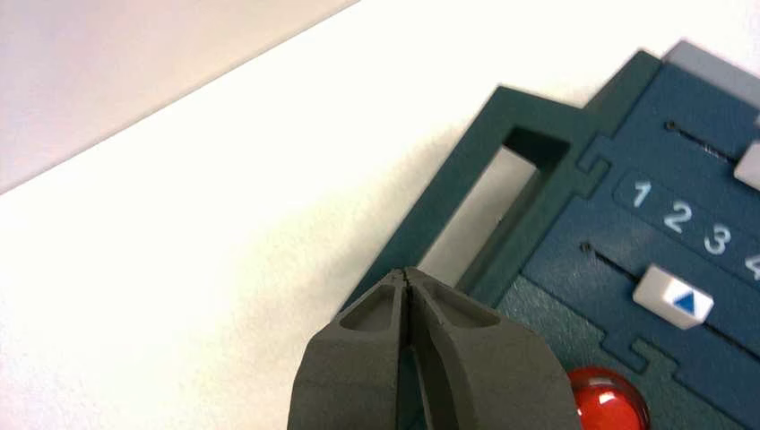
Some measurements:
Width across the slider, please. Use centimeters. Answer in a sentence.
In reality, the slider is 1.5 cm wide.
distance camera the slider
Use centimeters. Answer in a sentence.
In camera coordinates, the slider has a depth of 13.4 cm.
